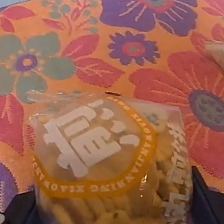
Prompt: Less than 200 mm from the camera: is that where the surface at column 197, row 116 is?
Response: Yes

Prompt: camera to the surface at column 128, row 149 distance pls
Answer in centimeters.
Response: 8.9 cm

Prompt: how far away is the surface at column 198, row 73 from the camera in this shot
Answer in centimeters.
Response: 18.0 cm

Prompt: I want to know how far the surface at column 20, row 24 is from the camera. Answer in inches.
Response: 7.9 in

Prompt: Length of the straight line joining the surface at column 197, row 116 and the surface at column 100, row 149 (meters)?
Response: 0.091 m

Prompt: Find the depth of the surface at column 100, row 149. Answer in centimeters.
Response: 8.8 cm

